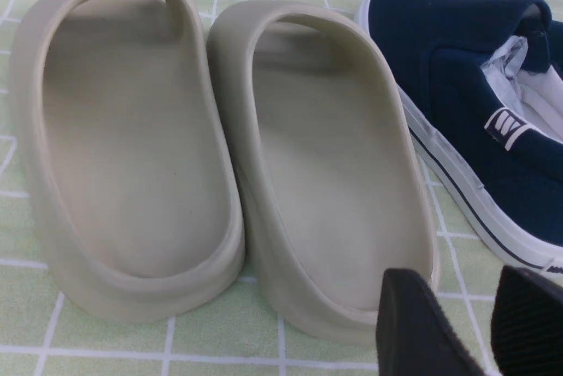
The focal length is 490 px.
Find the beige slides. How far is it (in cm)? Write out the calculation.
Position in the image: (222, 146)
Edges: (24, 170), (222, 127)
Apparent size = √((222 − 24)² + (170 − 127)²) = 203 px
Actual size ≈ 9.0 cm
Distance from the camera = focal length × actual size / apparent size = 490 × 9.0 / 203 = 21.7 cm
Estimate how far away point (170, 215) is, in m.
0.226
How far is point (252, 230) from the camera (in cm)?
22.4
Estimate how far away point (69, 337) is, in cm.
19.9
